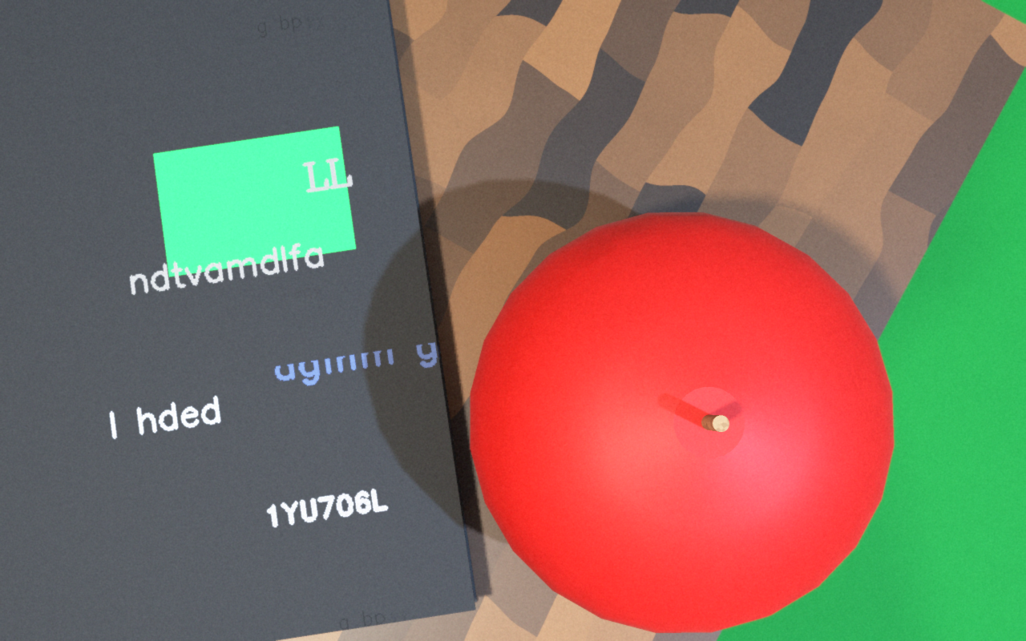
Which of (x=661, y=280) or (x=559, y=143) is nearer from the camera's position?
(x=661, y=280)

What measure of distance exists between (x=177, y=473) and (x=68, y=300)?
0.145ft

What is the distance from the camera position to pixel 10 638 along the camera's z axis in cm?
23.8

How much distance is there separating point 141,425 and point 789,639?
99.5 cm

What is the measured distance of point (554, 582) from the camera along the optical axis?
0.662 ft

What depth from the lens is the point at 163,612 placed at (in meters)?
0.239

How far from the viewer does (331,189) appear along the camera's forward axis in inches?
9.66

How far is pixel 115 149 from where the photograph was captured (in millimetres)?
246

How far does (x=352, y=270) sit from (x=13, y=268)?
0.073 metres

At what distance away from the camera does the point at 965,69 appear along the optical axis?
259mm

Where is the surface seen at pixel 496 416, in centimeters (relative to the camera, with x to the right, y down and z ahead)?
(-0.3, 1.7, 19.7)

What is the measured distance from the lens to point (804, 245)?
25.5cm

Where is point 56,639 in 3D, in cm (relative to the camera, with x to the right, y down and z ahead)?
(-9.7, 6.8, 23.8)

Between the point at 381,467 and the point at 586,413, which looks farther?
the point at 381,467

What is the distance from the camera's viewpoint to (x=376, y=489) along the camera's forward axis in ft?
0.789

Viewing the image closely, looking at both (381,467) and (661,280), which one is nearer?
(661,280)

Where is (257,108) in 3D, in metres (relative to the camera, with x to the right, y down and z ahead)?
(-0.056, -0.046, 0.247)

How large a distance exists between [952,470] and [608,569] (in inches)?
41.13

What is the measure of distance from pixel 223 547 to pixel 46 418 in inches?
1.86

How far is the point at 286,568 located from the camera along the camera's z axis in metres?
0.239

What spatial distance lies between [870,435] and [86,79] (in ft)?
0.589
